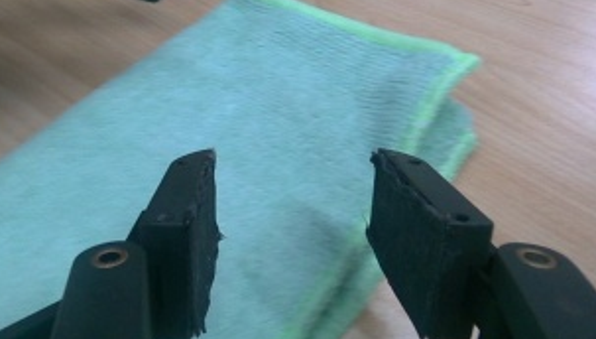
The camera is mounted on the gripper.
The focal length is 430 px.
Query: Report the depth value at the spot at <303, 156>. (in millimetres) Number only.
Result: 150
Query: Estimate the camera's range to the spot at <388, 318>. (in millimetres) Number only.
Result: 125
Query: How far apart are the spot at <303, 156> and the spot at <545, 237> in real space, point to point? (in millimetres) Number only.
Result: 79
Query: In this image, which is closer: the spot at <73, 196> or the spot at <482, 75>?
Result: spot at <73, 196>
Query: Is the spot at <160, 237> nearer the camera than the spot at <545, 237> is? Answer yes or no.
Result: Yes
